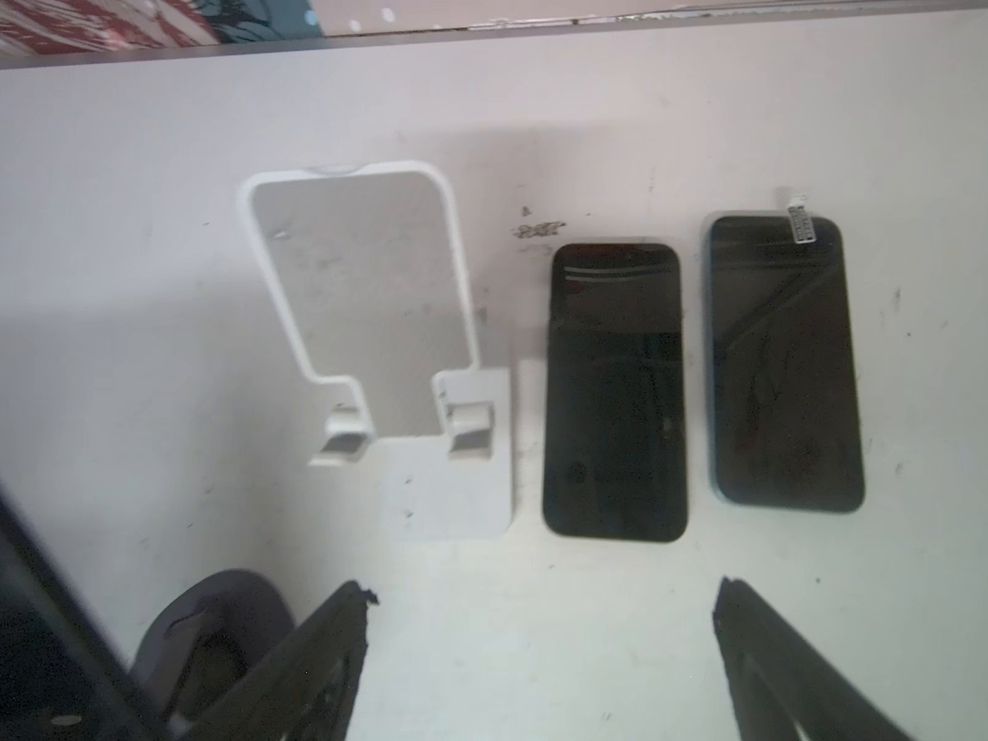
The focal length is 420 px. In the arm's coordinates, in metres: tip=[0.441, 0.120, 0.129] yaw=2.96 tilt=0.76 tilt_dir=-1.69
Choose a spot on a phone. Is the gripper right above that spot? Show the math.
Phone: pixel (615, 451)
Where the gripper would land: (556, 544)
Gap right in the image ≈ 0.031 m
Gap up in the image ≈ 0.042 m
Image right, in the arm's axes = (cos(yaw), sin(yaw)) = (cos(2.96), sin(2.96)) = (-0.984, 0.181)
Image up, in the arm's axes = (-sin(yaw), cos(yaw)) = (-0.181, -0.984)
Move = gap right × image right + gap up × image up = 0.031 × (-0.984, 0.181) + 0.042 × (-0.181, -0.984) = (-0.038, -0.036) m
Target = tip + move = (0.441, 0.120) + (-0.038, -0.036) = (0.403, 0.084) m
Length of the move = √((-0.038)² + (-0.036)²) = 0.052 m
Lined up (within 0.02 m)? 0.052 ≥ 0.02, so no
